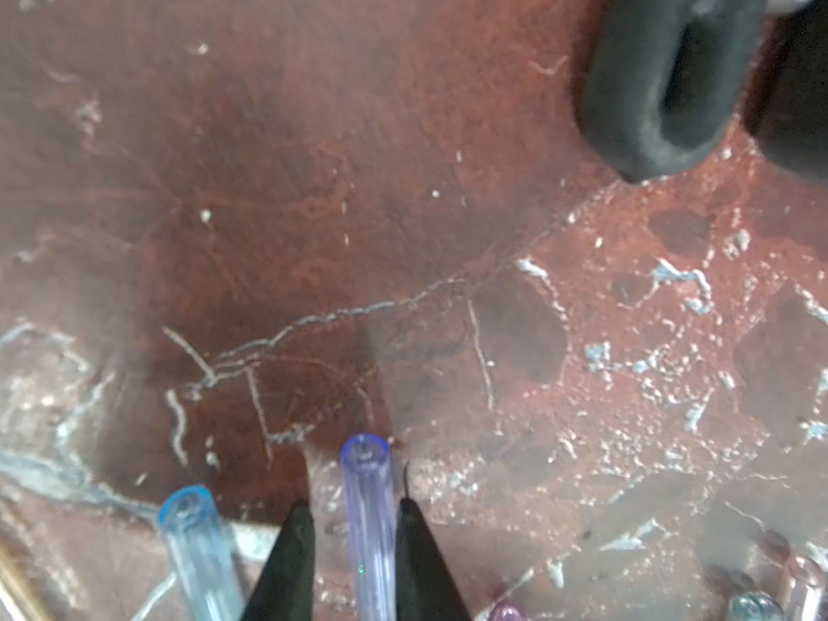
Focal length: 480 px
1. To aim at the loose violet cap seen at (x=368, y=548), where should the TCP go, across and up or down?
Right 0 cm; down 1 cm
